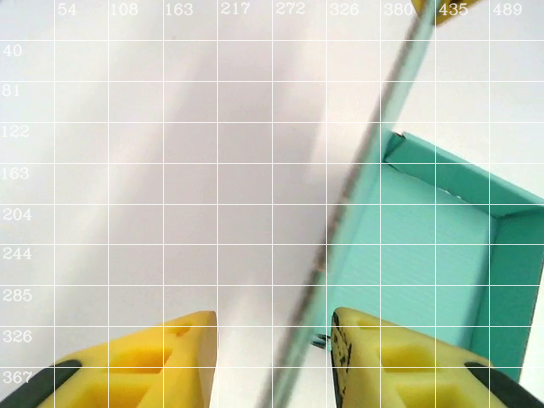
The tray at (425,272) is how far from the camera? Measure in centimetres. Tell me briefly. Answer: Looks like 25.8 cm.
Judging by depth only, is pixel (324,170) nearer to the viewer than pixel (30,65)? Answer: yes
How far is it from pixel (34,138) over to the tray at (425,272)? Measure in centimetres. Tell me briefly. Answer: Roughly 37.2 cm.
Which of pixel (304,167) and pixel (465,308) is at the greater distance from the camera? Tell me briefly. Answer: Pixel (304,167).
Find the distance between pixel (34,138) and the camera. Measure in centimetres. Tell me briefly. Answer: I'd say 31.8 cm.
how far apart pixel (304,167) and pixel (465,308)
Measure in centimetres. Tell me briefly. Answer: 16.9 cm or so.
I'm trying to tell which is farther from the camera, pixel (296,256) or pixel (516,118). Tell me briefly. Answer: My answer is pixel (516,118).
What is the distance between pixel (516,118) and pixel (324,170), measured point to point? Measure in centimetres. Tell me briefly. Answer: 19.6 cm
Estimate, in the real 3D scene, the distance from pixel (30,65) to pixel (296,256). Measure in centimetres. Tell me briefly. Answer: My estimate is 35.0 cm.
